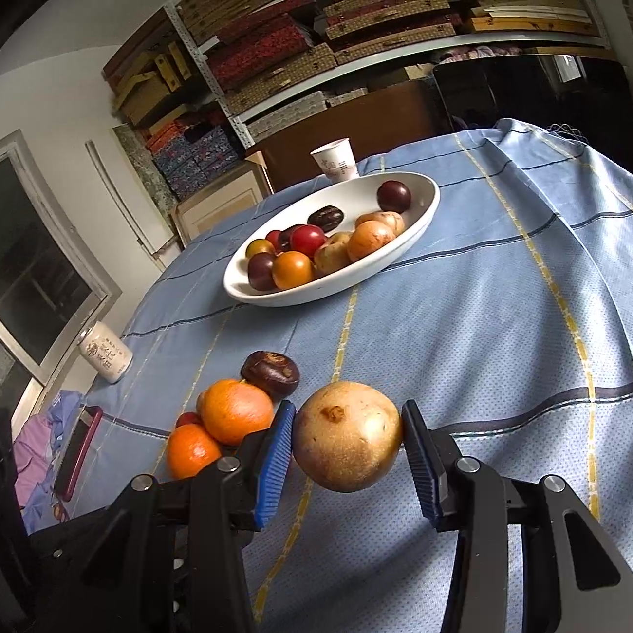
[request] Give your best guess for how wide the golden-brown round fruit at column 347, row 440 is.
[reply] 1.7 in
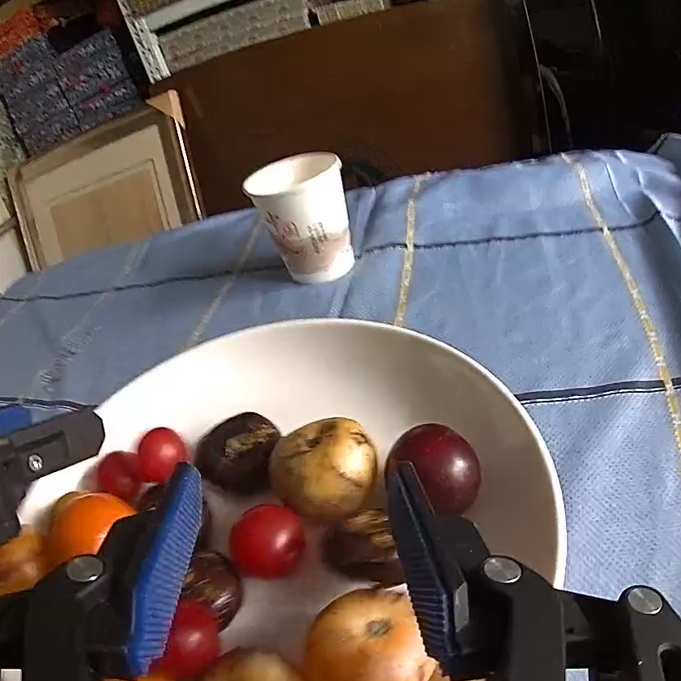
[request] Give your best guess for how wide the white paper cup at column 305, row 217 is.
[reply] 2.4 in
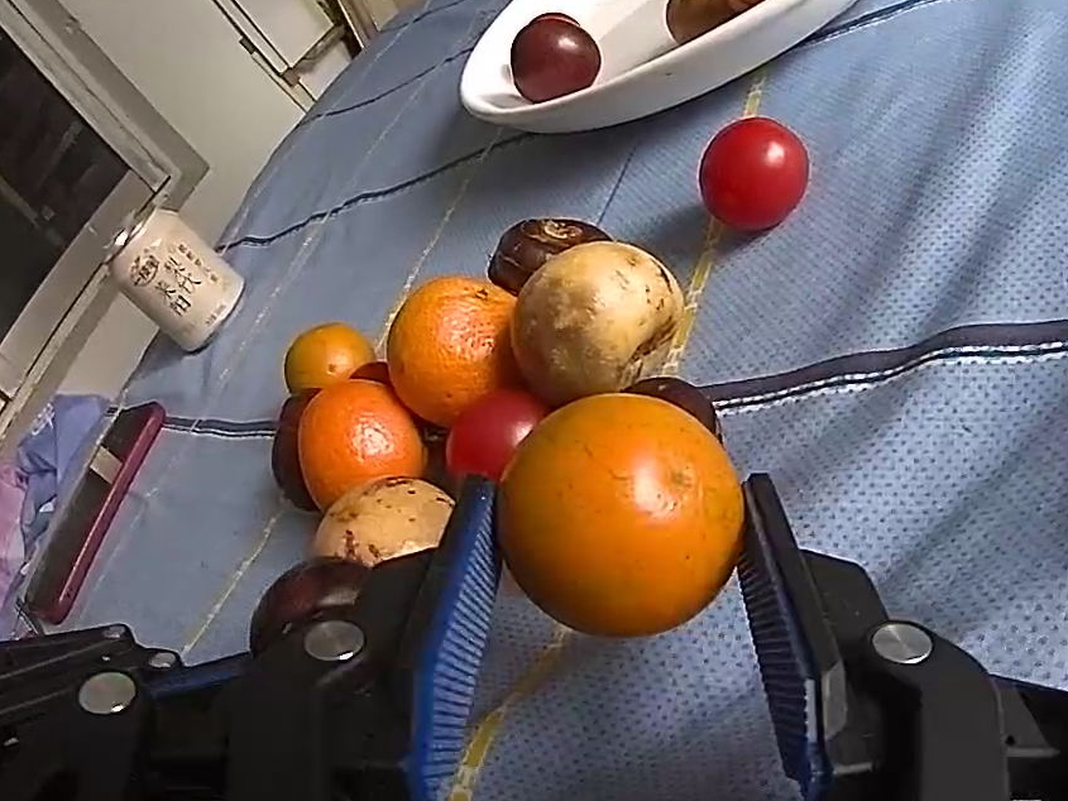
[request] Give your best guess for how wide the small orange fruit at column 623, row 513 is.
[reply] 1.4 in
